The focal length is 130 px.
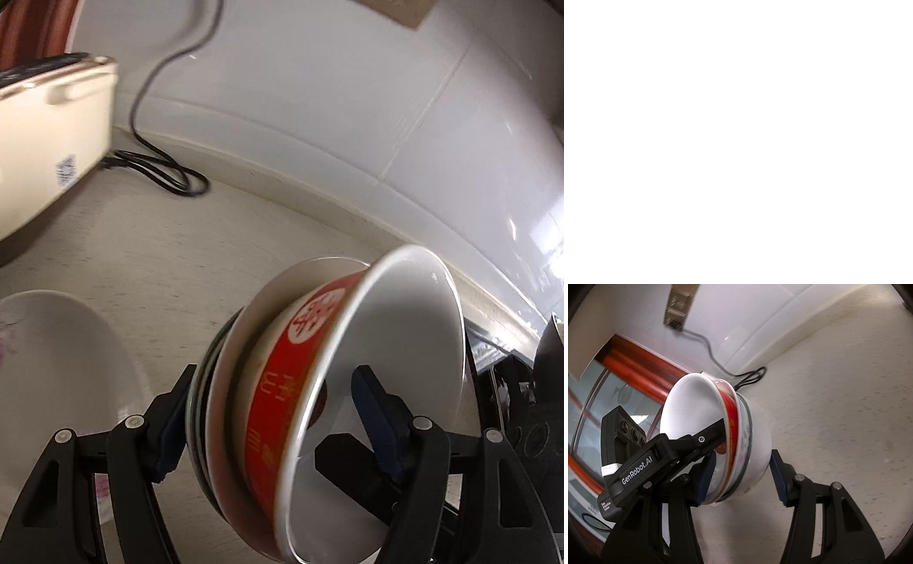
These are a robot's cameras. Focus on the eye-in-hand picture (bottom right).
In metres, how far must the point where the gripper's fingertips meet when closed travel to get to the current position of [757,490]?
0.08

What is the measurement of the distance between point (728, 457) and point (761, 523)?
0.12m

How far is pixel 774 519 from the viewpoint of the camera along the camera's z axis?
0.12 m

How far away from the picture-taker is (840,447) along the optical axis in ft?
0.35

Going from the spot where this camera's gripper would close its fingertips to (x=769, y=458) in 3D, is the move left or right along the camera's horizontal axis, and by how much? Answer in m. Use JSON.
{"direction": "right", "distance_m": 0.020}

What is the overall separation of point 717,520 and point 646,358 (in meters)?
0.77

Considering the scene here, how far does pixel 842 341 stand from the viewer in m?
0.15

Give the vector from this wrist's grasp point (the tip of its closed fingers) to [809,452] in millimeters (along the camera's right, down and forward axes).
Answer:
(75, -1, 8)

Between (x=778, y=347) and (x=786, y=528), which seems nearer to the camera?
(x=786, y=528)

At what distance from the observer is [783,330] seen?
0.877 ft

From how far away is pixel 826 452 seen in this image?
0.12 m

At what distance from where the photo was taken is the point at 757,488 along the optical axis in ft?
0.58

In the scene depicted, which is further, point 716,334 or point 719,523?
point 716,334

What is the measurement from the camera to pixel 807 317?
208 mm

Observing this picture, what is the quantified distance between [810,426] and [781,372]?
0.590 ft

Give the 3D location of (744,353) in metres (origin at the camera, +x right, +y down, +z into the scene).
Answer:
(0.003, -0.213, 0.382)

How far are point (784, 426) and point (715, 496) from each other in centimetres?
14.8

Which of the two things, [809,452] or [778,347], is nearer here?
[809,452]

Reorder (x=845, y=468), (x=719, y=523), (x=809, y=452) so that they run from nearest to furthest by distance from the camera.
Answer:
(x=845, y=468)
(x=809, y=452)
(x=719, y=523)

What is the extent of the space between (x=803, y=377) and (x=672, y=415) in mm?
215

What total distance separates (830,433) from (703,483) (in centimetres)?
13.4

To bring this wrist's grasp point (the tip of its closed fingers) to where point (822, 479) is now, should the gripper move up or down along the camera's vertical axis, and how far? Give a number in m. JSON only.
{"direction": "down", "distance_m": 0.022}

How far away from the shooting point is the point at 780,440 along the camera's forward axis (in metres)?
0.19

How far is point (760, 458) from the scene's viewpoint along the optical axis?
9.8cm

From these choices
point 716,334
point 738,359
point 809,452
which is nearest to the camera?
point 809,452

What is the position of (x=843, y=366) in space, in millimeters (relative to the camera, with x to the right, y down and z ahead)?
(142, -79, 138)

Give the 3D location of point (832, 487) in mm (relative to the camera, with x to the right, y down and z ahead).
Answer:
(56, 42, 63)
